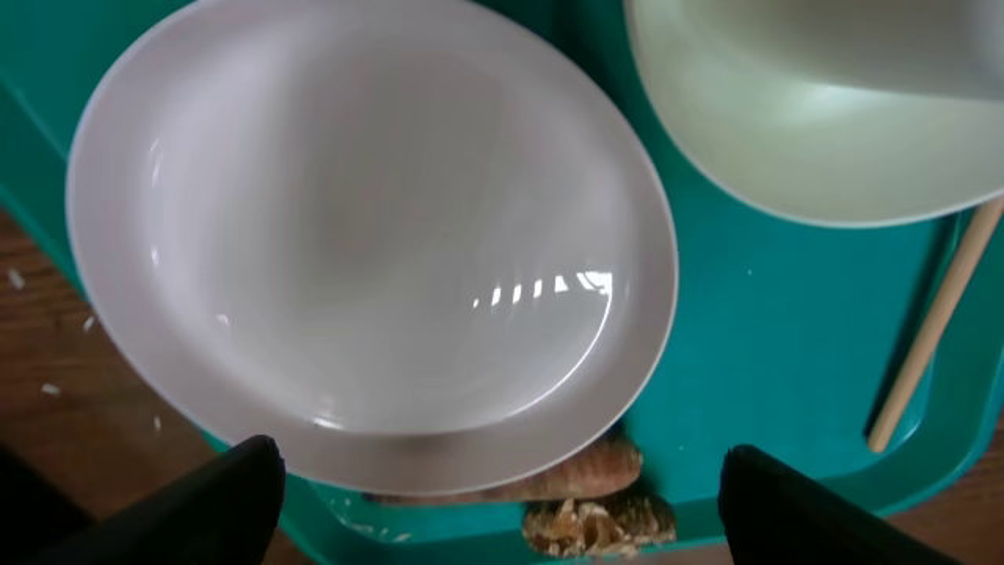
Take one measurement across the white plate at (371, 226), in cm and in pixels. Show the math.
Actual size ≈ 17.8 cm
Edge pixels: (74, 247), (673, 247)
Size in the image = 673 − 74 = 599 px
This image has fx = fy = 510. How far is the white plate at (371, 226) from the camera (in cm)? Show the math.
Distance = focal length × actual size ÷ size in the image = 510 × 17.8 ÷ 599 = 15.2 cm
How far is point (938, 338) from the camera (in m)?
0.182
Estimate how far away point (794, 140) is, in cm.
14.2
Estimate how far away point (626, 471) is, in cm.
20.0
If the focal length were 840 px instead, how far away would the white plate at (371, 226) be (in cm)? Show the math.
Distance = focal length × actual size ÷ size in the image = 840 × 17.8 ÷ 599 = 25.0 cm
